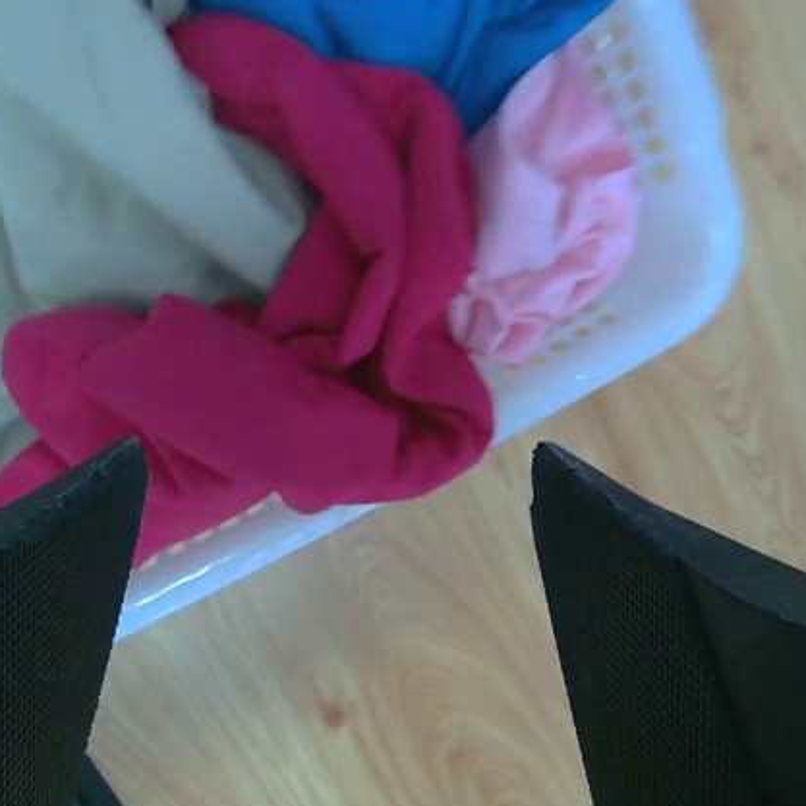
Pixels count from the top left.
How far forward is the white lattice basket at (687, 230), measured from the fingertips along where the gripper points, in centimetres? 12.5
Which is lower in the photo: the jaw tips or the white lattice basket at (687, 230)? the jaw tips
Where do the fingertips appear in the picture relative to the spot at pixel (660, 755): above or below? above
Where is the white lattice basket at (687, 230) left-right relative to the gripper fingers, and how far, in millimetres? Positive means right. 122
